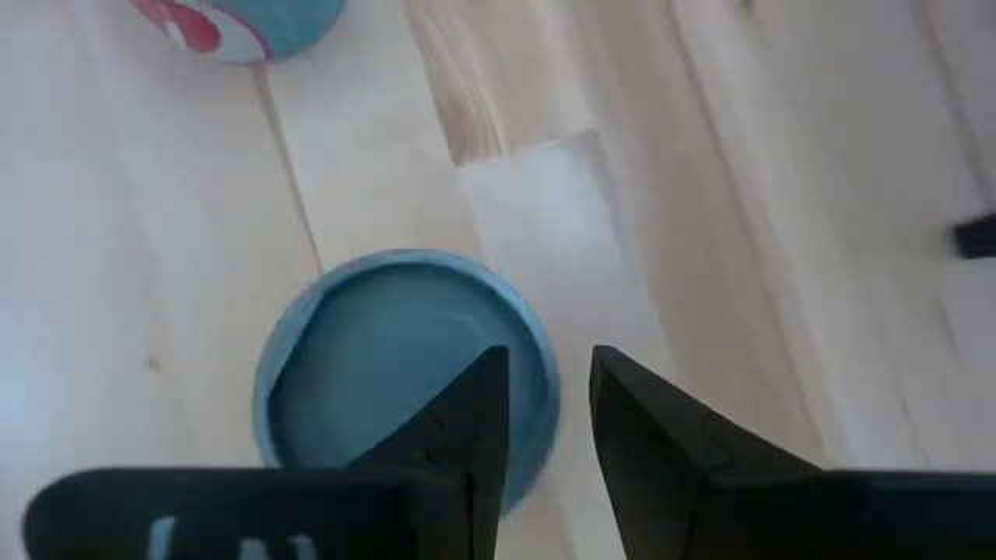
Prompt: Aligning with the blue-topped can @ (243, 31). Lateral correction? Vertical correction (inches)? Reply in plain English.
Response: 3.0 inches to the left and 2.8 inches up to line up with the blue-topped can @ (243, 31).

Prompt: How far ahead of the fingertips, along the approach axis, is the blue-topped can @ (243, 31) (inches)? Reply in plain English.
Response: 1.8 inches ahead.

